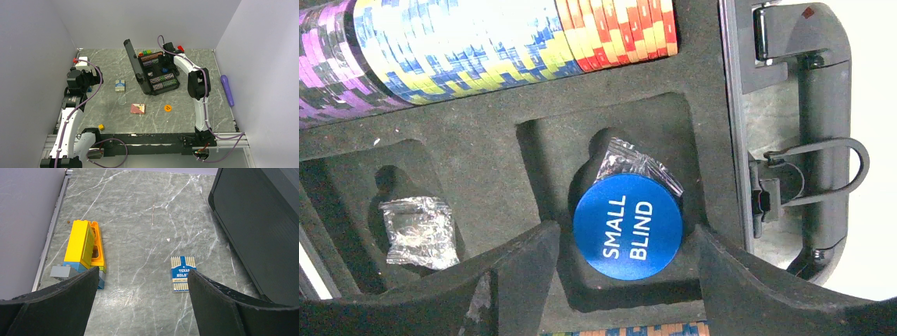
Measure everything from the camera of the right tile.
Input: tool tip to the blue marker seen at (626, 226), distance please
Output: approximately 6 mm
